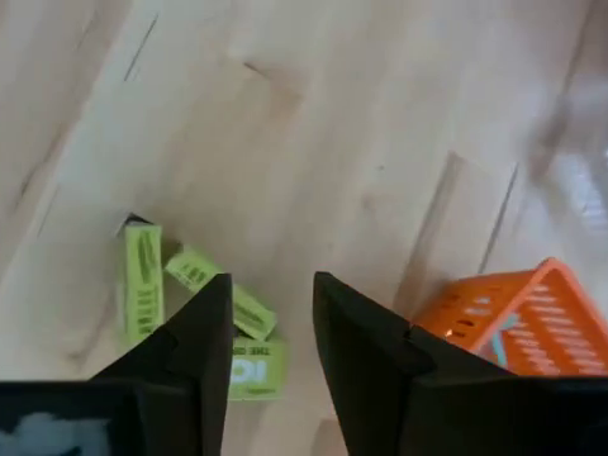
How far is the orange basket at column 561, row 341 displaced vertically from the end effector's aim, in the end effector frame, in mm? Tell me briefly.
You need 66 mm down.
Compute the distance along the gripper's forward axis from the finger tips to the orange basket at column 561, row 341. (in mm) Tell me briefly.
That'd be 71 mm.
What lateral offset separates the orange basket at column 561, row 341 from the gripper's fingertips, in mm? Tell me briefly.
Estimate: 143 mm right.
